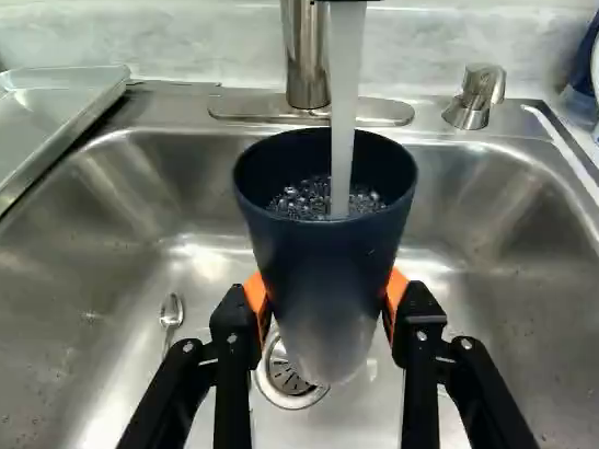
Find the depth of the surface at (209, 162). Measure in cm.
about 35.4cm
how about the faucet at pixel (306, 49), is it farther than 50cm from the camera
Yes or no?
no
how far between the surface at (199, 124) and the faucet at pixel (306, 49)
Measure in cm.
about 16.2cm
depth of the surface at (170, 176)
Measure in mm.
about 379mm
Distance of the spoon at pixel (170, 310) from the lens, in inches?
about 15.7in
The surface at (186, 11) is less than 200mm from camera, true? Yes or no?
no
